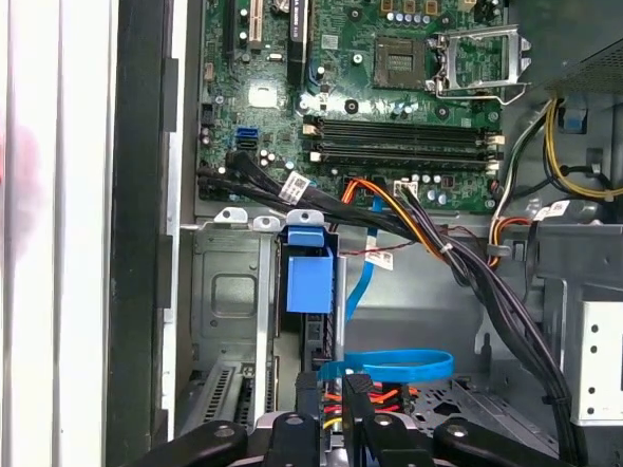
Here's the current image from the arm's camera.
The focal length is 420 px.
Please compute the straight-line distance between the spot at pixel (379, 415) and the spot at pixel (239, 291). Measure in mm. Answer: 241 millimetres
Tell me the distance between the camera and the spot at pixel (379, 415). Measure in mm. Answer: 119 millimetres
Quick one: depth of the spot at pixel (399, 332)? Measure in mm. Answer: 362 millimetres
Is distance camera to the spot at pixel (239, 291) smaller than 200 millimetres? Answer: no
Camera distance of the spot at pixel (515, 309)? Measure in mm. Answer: 264 millimetres
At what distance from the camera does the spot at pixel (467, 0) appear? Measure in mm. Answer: 338 millimetres
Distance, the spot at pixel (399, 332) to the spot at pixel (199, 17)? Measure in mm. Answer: 305 millimetres
